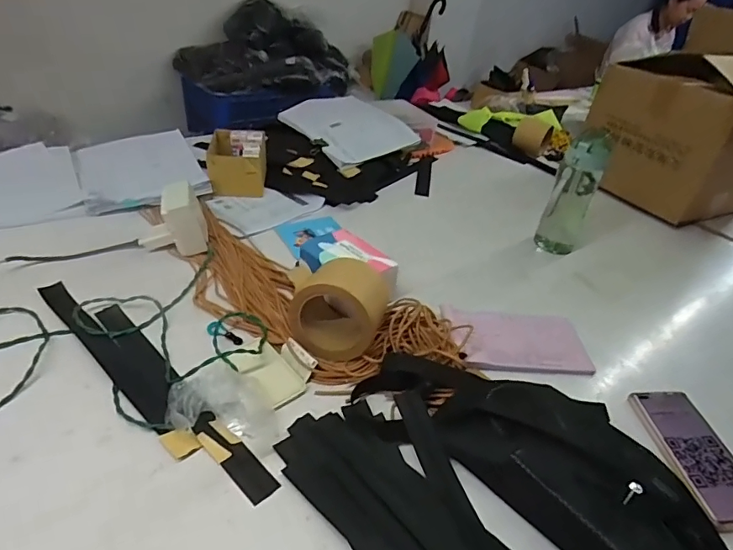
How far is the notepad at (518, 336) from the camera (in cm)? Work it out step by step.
Endpoints: (441, 307), (595, 371)
Physical size ≈ 22.8 cm
Size in the image = √((595 - 441)² + (371 - 307)²) = 167 px
Focal length ≈ 480 px
Distance = focal length × physical size / size in the image = 480 × 22.8 / 167 = 65.5 cm
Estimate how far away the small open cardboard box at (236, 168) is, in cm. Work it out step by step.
Endpoints: (237, 129), (237, 197)
Physical size ≈ 13.3 cm
Size in the image = 197 - 129 = 68 px
Distance = focal length × physical size / size in the image = 480 × 13.3 / 68 = 93.9 cm
